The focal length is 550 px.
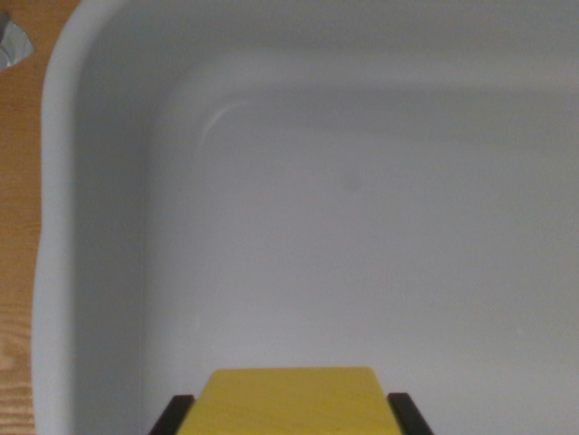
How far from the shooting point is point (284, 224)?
40.4 centimetres

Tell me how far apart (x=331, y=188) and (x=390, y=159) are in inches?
1.88

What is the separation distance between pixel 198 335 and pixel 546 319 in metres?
0.255

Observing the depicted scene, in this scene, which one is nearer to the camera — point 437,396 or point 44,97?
point 44,97

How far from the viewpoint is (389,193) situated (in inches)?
15.88

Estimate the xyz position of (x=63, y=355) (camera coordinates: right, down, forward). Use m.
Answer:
(-0.124, 0.071, 0.302)

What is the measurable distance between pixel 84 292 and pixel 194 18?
17.6 centimetres

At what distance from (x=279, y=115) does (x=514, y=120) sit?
0.555ft

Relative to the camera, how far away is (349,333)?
0.408 meters

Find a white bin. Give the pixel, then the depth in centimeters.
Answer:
(99,227), 33.0 centimeters

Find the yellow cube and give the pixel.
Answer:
(295, 399)

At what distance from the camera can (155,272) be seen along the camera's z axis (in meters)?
0.398

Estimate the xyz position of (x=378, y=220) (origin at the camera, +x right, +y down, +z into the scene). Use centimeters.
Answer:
(6.2, -0.2, 40.4)

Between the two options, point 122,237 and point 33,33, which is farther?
point 33,33

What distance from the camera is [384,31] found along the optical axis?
38.7 cm

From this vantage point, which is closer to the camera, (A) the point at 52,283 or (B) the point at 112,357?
(A) the point at 52,283

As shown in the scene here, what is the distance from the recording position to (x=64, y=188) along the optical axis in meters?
0.297

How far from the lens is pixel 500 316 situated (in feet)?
1.335

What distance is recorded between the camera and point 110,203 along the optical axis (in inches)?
13.50
